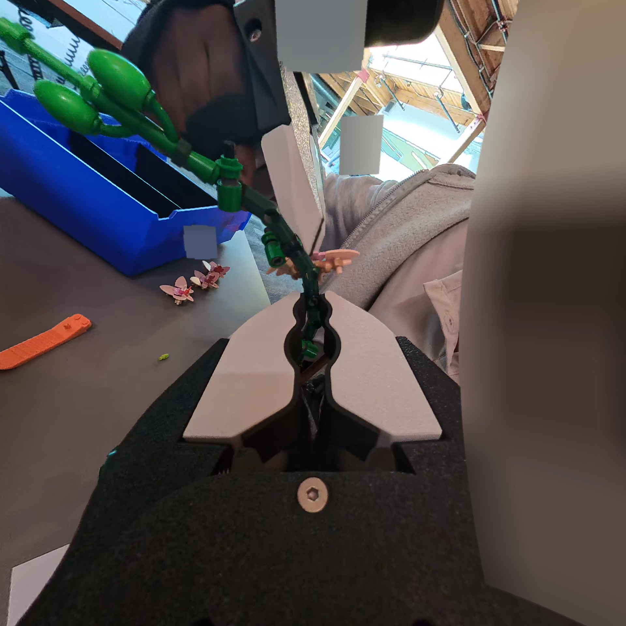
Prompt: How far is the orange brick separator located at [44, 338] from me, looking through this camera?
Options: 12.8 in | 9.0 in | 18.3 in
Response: 9.0 in

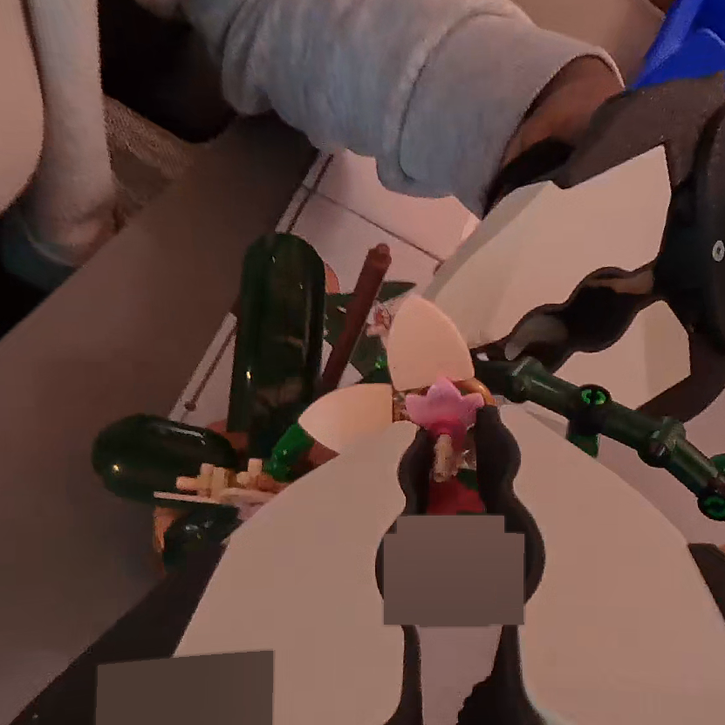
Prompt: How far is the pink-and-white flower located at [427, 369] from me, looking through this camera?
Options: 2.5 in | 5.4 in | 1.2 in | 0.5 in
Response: 5.4 in

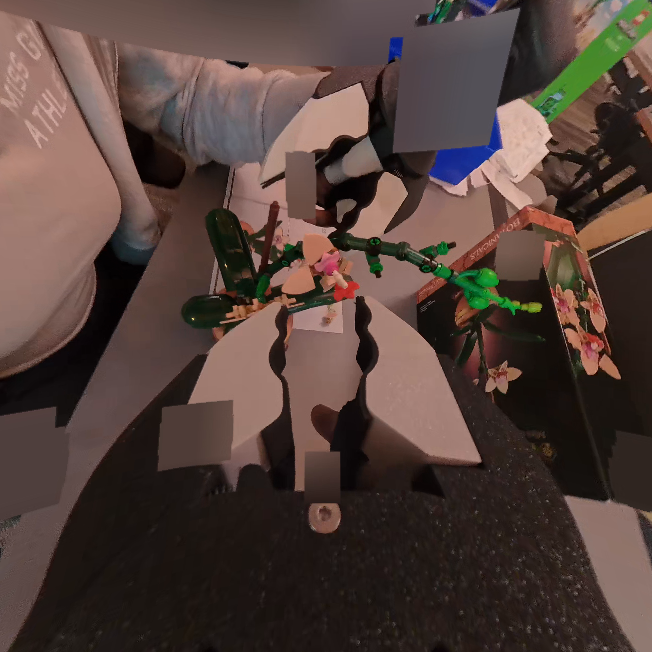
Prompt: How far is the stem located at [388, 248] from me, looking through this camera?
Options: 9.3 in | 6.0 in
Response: 6.0 in

